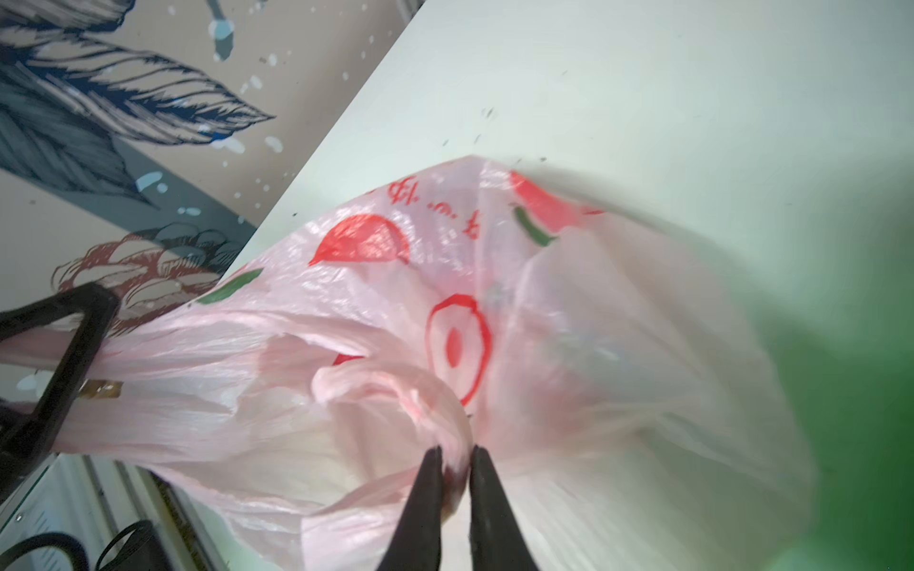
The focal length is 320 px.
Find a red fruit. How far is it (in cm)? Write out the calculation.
Pixel: (366, 239)
Edges: (323, 240), (405, 238)
Span in pixels = √((405 - 323)² + (240 - 238)²) = 82 px
True span ≈ 5.3 cm
Distance from the camera = focal length · true span / span in pixels = 320 · 5.3 / 82 = 20.7 cm
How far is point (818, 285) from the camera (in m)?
0.214
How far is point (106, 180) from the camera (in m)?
0.364
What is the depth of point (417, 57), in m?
0.475
